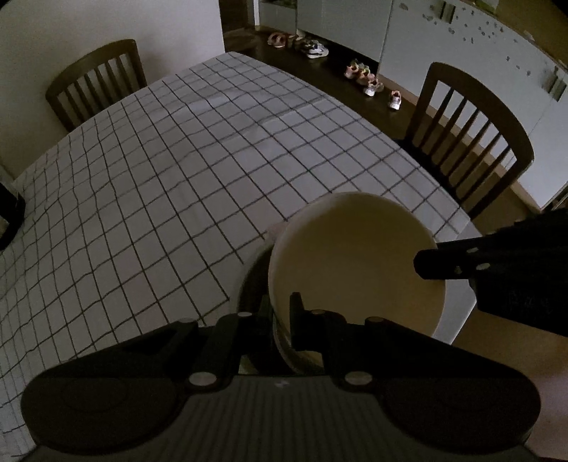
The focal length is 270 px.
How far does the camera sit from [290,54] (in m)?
2.06

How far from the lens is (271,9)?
2053 millimetres

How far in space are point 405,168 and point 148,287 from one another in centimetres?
41.4

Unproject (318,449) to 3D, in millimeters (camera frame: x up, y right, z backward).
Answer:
(-39, 7, -37)

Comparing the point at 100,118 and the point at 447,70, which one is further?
the point at 447,70

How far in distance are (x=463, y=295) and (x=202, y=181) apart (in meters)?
0.40

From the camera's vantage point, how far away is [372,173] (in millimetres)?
380

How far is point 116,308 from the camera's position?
284 millimetres

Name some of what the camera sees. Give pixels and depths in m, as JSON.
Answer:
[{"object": "bench", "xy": [160, 185], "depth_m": 0.371}, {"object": "white bowl", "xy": [355, 263], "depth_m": 0.189}, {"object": "darker bowl", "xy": [254, 281], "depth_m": 0.256}]

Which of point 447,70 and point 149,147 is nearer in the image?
point 149,147

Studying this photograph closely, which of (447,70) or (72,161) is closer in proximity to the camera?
(72,161)

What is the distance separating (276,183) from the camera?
1.216ft

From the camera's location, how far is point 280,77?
0.51 metres

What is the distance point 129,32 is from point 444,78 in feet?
4.11

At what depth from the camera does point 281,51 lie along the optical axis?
209.3 centimetres

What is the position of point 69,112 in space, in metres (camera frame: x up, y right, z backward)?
(0.550, -0.936, -0.796)

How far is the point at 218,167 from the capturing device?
15.15 inches

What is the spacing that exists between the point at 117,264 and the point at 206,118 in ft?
0.99
